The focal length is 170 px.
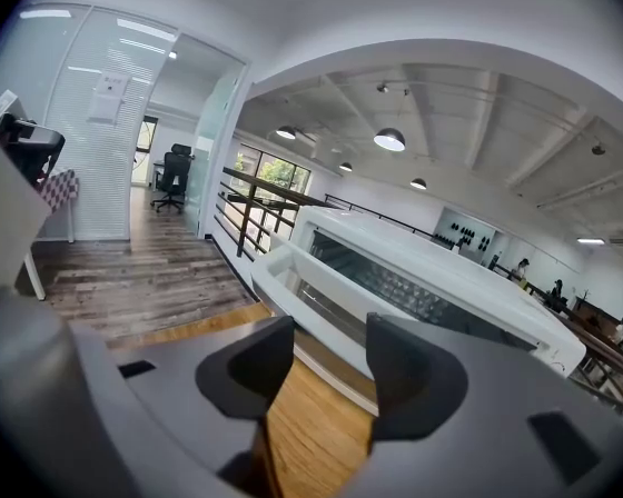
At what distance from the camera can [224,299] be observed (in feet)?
4.44

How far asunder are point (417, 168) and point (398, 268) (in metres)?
6.61

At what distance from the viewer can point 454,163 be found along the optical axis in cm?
384.6

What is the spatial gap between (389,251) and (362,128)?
560.0cm

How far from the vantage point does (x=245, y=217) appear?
67.44 inches

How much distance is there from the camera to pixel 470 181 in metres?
3.92

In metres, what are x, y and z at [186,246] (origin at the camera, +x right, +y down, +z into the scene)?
(-1.531, -0.011, 1.842)

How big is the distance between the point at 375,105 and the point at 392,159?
2810 mm

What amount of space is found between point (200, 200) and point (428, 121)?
490.8 centimetres

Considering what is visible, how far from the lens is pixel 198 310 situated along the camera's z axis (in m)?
1.15

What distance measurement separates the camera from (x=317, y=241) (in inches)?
9.48

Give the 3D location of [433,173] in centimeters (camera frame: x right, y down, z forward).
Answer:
(417.2, -255.2, 460.0)

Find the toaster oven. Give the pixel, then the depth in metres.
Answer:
(434,264), 0.138 metres

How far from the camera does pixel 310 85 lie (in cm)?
280.0

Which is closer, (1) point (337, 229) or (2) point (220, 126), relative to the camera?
(1) point (337, 229)

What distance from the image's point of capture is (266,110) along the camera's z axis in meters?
3.94

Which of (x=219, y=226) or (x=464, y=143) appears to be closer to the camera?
(x=219, y=226)
